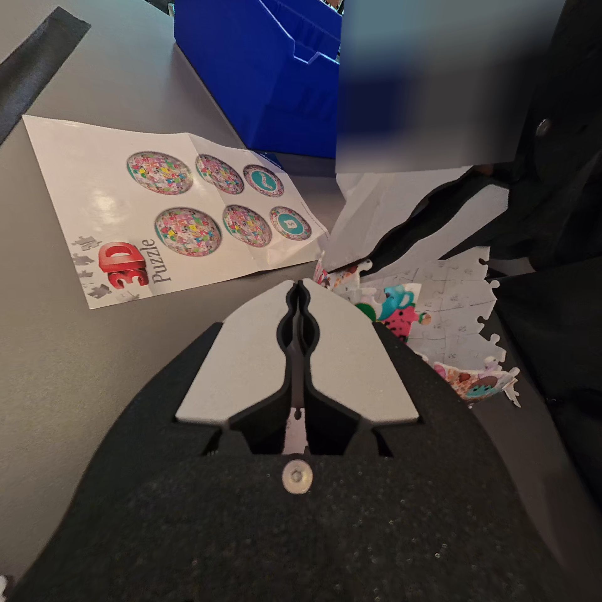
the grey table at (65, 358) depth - 11.9 cm
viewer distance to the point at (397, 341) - 8.7 cm
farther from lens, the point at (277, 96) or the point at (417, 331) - the point at (277, 96)
